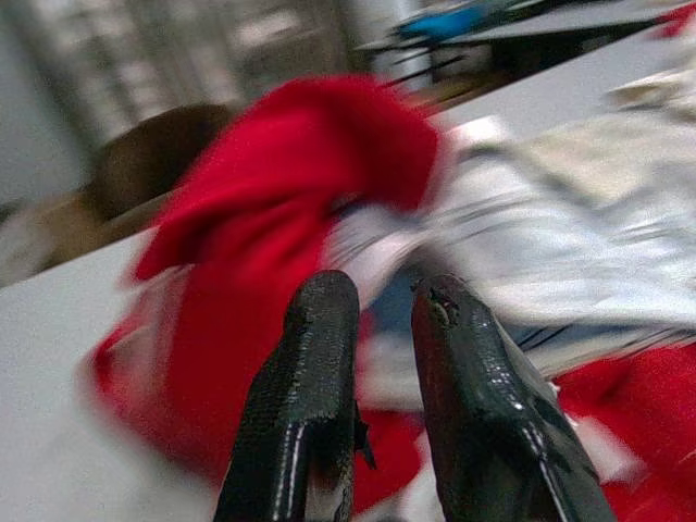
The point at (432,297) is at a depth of 8.3 cm.
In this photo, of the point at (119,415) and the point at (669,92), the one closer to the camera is the point at (119,415).
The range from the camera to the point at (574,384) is 17.3 cm.
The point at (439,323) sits 7.5 cm from the camera.
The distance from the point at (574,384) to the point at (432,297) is 12.2 cm.
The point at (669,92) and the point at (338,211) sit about 45.2 cm from each other.
